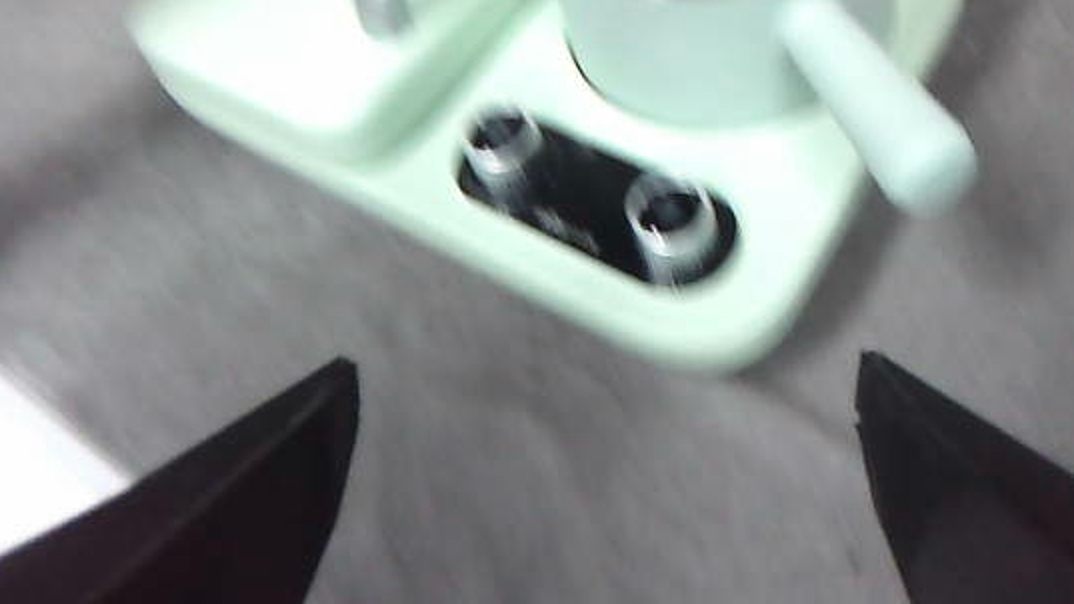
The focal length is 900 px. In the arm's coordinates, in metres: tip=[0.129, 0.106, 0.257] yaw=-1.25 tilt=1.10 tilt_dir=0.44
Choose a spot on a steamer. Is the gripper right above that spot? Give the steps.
Steamer: pixel (709, 35)
Where the gripper would land: below the image
Offset right in the image ≈ 0.012 m
Offset up in the image ≈ 0.206 m
Image right, in the arm's axes = (cos(yaw), sin(yaw)) = (cos(-1.25), sin(-1.25)) = (0.315, -0.949)
Image up, in the arm's axes = (-sin(yaw), cos(yaw)) = (0.949, 0.315)
Move = offset right × image right + offset up × image up = 0.012 × (0.315, -0.949) + 0.206 × (0.949, 0.315) = (0.199, 0.054) m
Target = tip + move = (0.129, 0.106) + (0.199, 0.054) = (0.328, 0.160) m
Distance to move = √(0.199² + 0.054²) = 0.206 m
Lined up (within 0.02 m)? 0.206 ≥ 0.02, so no
